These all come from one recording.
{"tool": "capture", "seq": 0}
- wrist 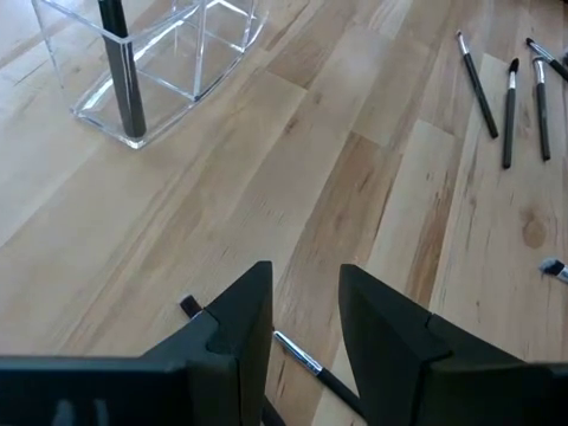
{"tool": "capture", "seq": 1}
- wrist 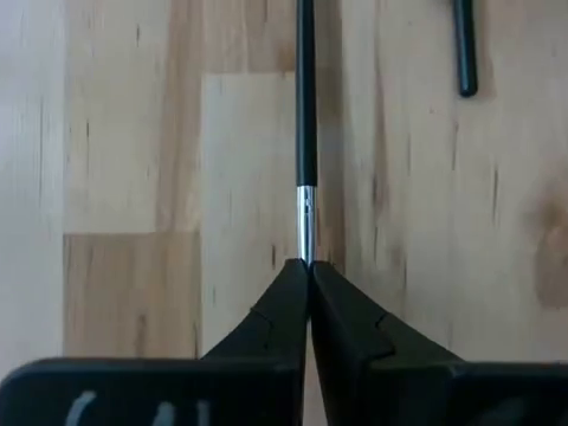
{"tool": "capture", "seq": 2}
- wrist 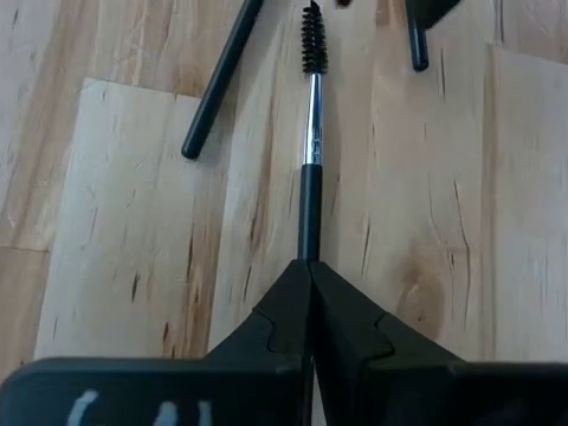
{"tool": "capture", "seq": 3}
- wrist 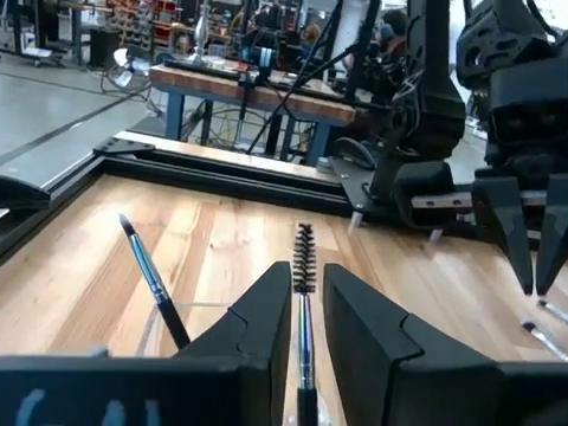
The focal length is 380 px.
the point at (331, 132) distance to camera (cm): 150
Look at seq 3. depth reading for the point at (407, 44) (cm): 48
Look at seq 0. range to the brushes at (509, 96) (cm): 36
